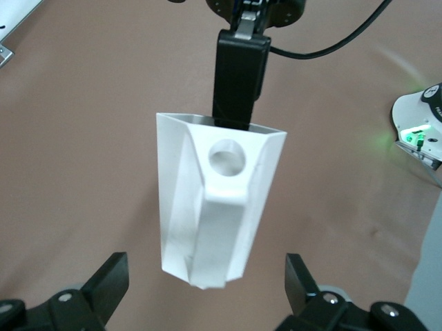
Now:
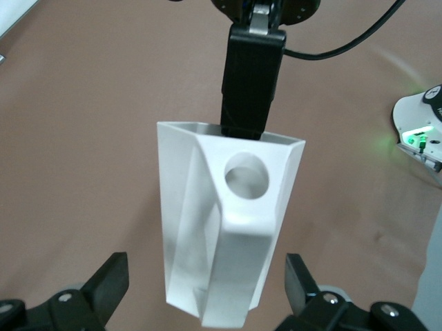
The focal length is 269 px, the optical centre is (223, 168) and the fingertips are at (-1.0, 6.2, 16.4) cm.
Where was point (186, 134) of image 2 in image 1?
[179, 123]
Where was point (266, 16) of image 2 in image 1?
[252, 22]
